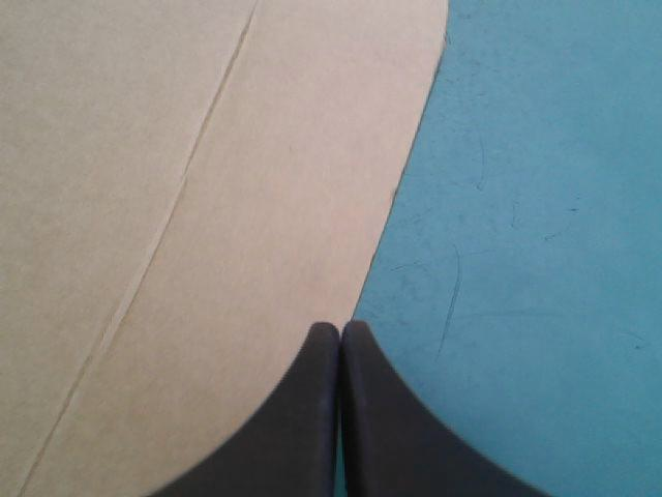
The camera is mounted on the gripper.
Compute the depth of the surface at column 523, row 163 in camera coordinates.
Approximately 242 mm

Say the depth of the surface at column 480, row 480.
Approximately 62 mm

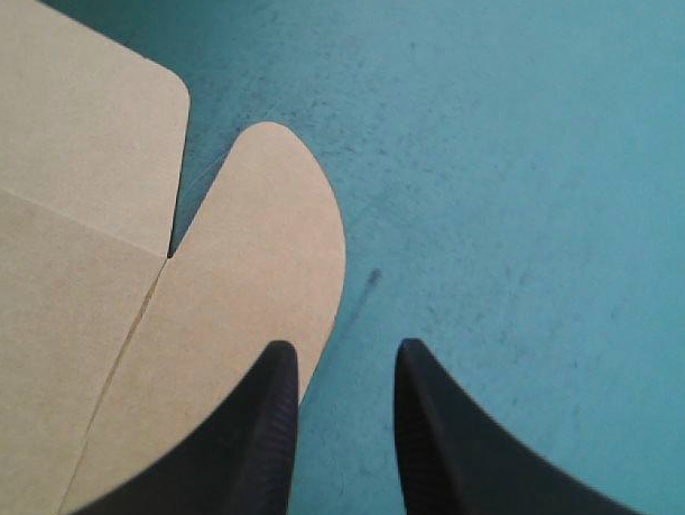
Compute the depth of the surface at column 387, row 272 in camera coordinates.
Approximately 329 mm

Say the depth of the surface at column 183, row 356.
Approximately 313 mm

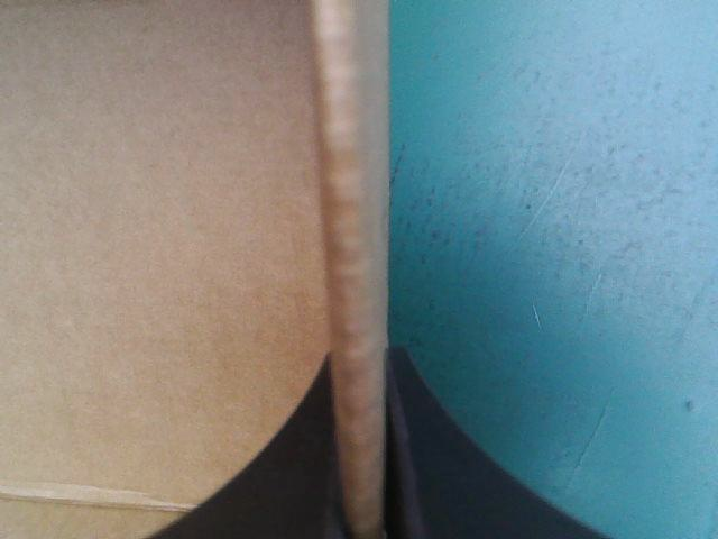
Compute the depth of the surface at column 220, row 229 in camera coordinates.
Approximately 172 mm

Say the depth of the surface at column 240, row 93.
Approximately 160 mm

